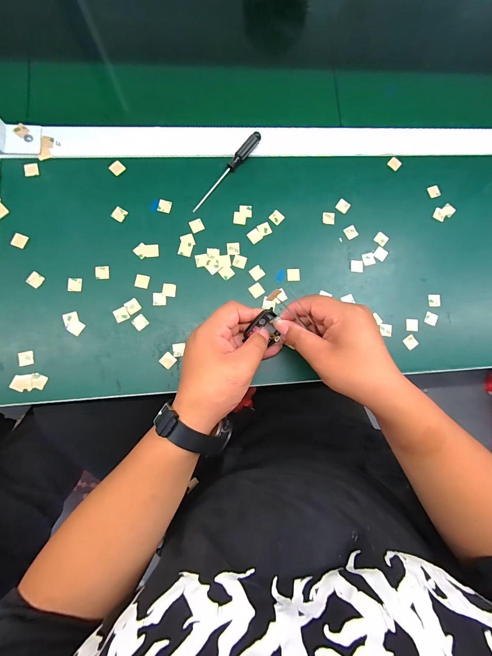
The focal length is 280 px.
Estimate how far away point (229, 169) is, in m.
0.359
